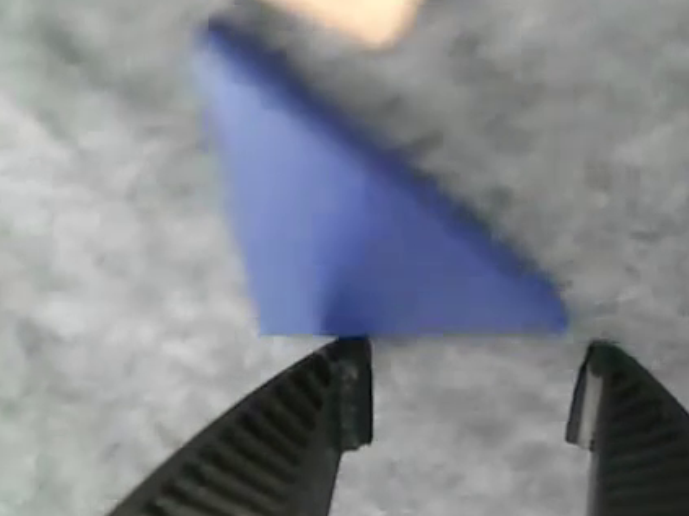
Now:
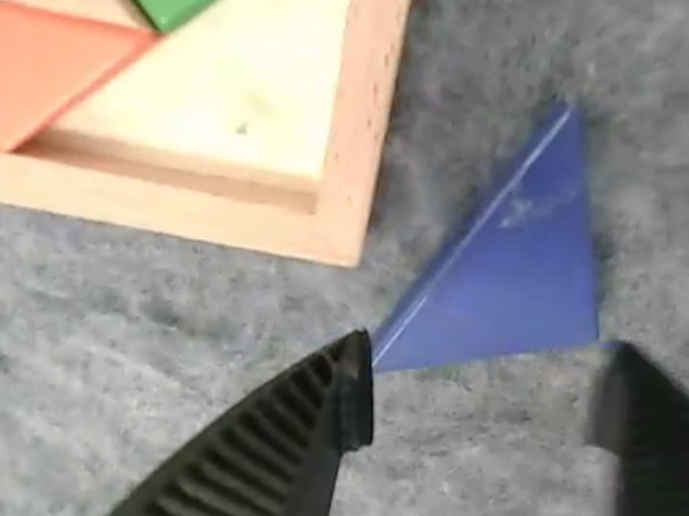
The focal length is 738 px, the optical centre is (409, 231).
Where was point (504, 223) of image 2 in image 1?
moved
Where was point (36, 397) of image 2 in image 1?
out of view
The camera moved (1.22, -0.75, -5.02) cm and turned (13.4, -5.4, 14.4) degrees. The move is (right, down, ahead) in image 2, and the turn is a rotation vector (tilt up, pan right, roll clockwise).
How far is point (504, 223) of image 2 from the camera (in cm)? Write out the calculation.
Match in image 1: it moved, so can't triangulate
Estimated depth ≈ 14.2 cm
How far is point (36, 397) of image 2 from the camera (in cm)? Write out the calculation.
Match in image 1: out of view, so can't triangulate
Estimated depth ≈ 16.7 cm
